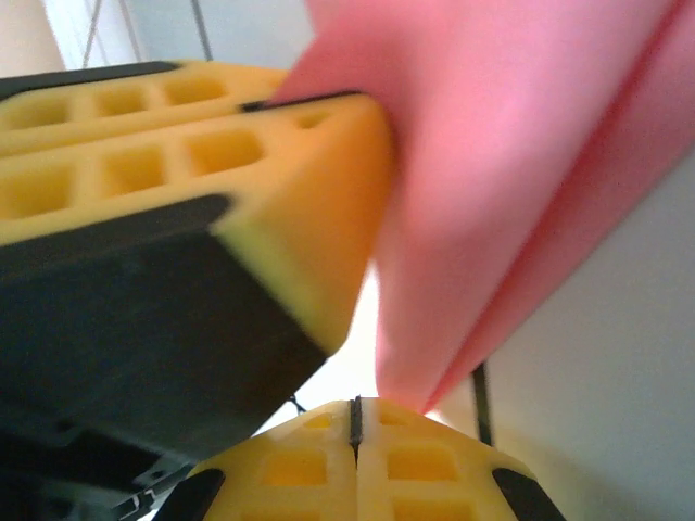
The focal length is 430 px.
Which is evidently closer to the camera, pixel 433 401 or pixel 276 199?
pixel 276 199

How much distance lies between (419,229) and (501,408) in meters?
0.037

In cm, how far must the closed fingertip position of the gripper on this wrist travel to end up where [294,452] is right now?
2.5

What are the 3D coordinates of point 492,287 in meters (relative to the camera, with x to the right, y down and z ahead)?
(0.023, 0.003, 0.067)

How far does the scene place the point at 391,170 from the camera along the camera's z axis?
0.247 feet

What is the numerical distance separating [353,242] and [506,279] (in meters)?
0.024

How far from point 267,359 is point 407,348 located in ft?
0.116

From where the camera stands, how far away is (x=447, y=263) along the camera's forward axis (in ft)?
0.229

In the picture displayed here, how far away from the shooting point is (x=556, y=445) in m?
0.070

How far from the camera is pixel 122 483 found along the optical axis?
0.078 meters

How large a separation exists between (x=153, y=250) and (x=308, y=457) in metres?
0.045

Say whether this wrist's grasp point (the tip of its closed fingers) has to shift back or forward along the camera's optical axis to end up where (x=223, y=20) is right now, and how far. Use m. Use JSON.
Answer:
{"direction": "forward", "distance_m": 0.029}

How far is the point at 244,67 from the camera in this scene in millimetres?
78

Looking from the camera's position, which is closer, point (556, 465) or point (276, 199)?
point (276, 199)

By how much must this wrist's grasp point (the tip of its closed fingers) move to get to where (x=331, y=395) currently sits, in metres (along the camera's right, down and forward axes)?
(-0.007, 0.010, 0.052)

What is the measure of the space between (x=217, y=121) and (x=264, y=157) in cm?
1.3

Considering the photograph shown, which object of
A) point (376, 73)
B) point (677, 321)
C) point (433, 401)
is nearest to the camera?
point (677, 321)

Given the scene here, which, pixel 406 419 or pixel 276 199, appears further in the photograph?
pixel 406 419

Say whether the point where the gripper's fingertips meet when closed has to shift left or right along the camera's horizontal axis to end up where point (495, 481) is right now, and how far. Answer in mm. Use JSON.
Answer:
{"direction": "right", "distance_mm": 19}

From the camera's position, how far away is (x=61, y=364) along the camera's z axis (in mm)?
47

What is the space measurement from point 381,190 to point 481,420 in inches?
1.94

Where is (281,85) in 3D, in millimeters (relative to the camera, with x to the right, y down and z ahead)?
(-11, -29, 70)

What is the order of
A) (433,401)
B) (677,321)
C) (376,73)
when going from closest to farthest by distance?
(677,321), (376,73), (433,401)

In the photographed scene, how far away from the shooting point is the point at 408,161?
72 millimetres

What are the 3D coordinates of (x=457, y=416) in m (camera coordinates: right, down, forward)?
(0.023, 0.032, 0.090)

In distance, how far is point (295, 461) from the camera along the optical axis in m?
0.071

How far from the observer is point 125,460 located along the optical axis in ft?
0.252
